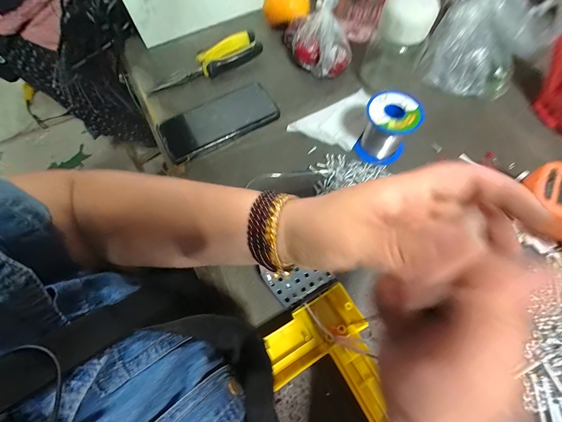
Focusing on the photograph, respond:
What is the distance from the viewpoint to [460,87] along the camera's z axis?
0.38 meters

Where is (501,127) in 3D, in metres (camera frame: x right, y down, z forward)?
(0.324, -0.122, 0.370)

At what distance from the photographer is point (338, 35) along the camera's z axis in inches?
14.39

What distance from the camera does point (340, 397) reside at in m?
0.24

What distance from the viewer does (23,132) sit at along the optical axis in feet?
4.19

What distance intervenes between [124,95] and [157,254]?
21.14 inches

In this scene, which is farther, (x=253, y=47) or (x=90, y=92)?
(x=90, y=92)

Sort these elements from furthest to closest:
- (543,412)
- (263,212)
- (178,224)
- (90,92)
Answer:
(90,92)
(543,412)
(178,224)
(263,212)

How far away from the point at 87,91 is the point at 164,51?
0.815 feet

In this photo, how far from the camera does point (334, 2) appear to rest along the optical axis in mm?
369

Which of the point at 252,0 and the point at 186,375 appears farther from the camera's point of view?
the point at 252,0

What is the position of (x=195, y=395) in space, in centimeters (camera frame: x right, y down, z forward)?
(-5.6, 12.2, 16.7)

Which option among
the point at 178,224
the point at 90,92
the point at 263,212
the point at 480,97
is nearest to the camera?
the point at 263,212

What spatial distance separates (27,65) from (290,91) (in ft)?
2.22

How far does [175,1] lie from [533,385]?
2.217 ft

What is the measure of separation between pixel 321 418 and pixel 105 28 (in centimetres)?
61.3

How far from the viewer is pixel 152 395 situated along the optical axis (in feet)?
0.51

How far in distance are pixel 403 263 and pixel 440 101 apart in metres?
0.38

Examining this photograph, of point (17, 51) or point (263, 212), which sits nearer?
point (263, 212)

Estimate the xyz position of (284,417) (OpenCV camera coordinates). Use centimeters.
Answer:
(0.4, 19.4, 23.8)

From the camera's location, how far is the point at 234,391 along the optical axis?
195 millimetres

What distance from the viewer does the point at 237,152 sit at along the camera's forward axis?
13.99 inches

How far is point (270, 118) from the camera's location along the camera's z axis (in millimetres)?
362
